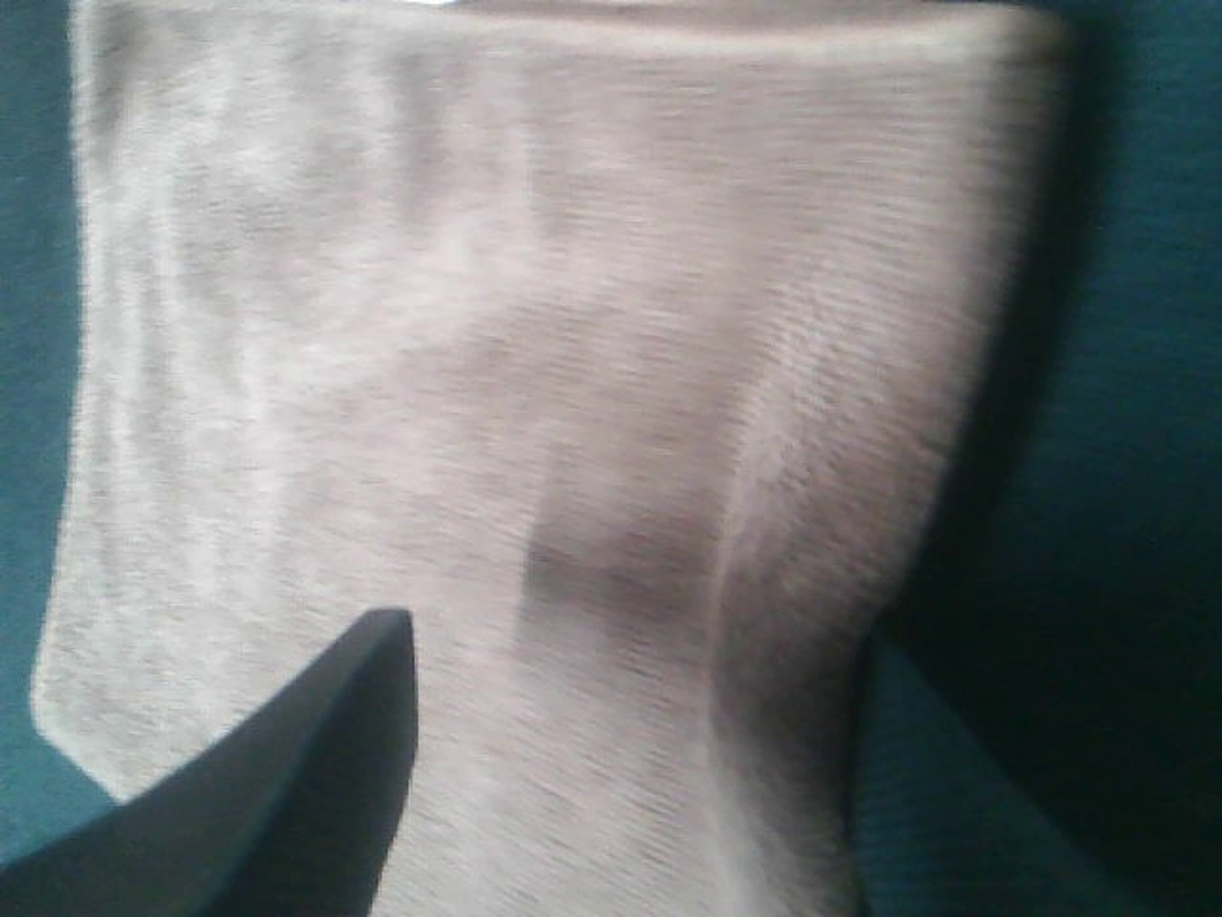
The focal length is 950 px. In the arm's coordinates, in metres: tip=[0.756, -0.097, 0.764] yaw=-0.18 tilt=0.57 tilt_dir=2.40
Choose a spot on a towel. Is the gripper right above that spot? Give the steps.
Towel: pixel (535, 383)
Spot straight below the gripper: (634, 660)
Error right in the image ~ -0.016 m
Error up in the image ~ 0.036 m
Image right, in the arm's axes = (cos(yaw), sin(yaw)) = (cos(-0.18), sin(-0.18)) = (0.984, -0.179)
Image up, in the arm's axes = (-sin(yaw), cos(yaw)) = (0.179, 0.984)
Move = error right * image right + error up * image up = -0.016 * (0.984, -0.179) + 0.036 * (0.179, 0.984) = (-0.009, 0.038) m
New position = tip + move = (0.756, -0.097) + (-0.009, 0.038) = (0.747, -0.059) m
Length of the move = sqrt((-0.009)**2 + 0.038**2) = 0.039 m
Lined up (within 0.02 m)? 0.039 >= 0.02, so no
